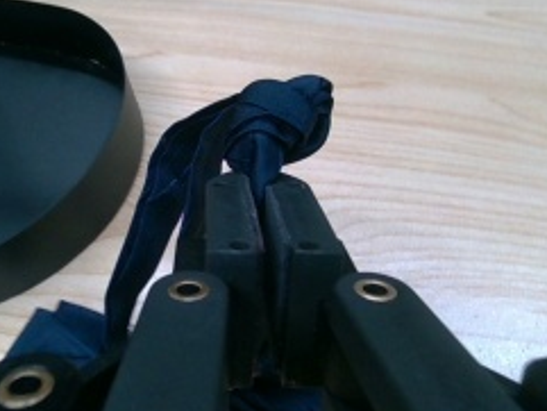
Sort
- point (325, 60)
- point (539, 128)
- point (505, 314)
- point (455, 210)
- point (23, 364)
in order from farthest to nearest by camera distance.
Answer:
point (325, 60), point (539, 128), point (455, 210), point (505, 314), point (23, 364)

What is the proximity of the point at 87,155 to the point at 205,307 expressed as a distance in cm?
16.3

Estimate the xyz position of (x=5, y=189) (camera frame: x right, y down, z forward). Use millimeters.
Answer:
(-115, -7, 199)

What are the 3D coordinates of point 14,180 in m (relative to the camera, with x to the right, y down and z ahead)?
(-0.113, -0.011, 0.202)

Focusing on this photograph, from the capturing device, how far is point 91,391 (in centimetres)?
5.9

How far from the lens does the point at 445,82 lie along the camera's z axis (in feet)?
0.75

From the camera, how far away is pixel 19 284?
168 millimetres

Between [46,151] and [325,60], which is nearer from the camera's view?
[46,151]

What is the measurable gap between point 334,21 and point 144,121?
0.11 meters

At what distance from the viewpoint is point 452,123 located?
8.42 inches

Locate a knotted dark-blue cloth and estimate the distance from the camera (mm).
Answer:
[282, 114], 118 mm

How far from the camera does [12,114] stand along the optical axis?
0.741ft

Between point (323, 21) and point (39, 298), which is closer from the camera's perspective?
point (39, 298)

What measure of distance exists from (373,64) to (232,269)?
0.604 feet

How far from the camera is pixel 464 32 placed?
0.25 meters

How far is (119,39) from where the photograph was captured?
10.22 inches

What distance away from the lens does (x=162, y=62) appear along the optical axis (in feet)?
0.81

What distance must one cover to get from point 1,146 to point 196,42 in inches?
4.37

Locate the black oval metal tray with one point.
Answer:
(62, 196)
